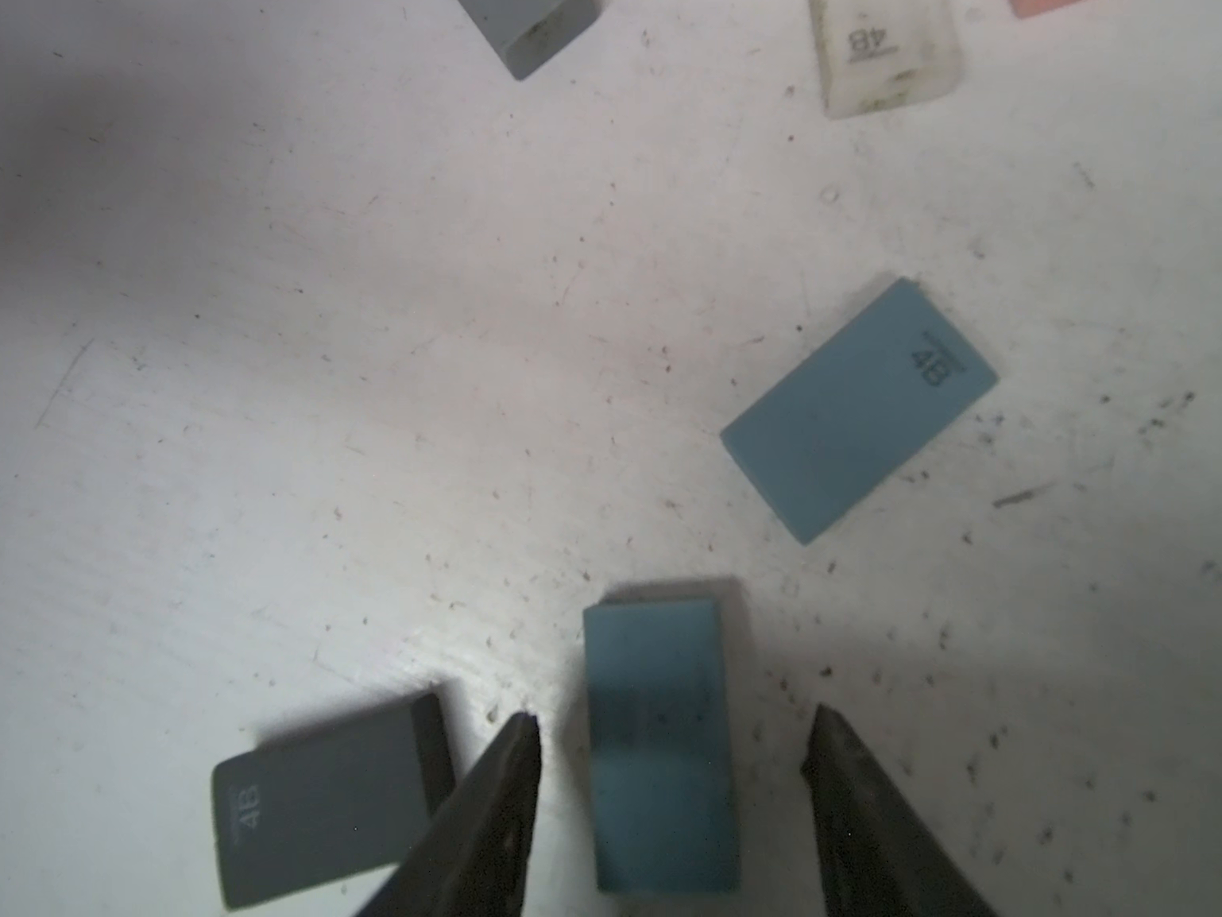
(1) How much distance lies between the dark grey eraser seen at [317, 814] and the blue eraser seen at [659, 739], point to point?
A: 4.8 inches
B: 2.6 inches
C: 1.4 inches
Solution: B
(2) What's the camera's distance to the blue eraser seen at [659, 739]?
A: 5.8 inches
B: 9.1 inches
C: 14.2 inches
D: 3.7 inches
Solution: D
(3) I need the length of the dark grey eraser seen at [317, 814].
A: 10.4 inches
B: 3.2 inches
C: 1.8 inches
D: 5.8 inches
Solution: C
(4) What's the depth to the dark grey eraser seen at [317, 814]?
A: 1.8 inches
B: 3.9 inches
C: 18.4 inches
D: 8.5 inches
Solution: B
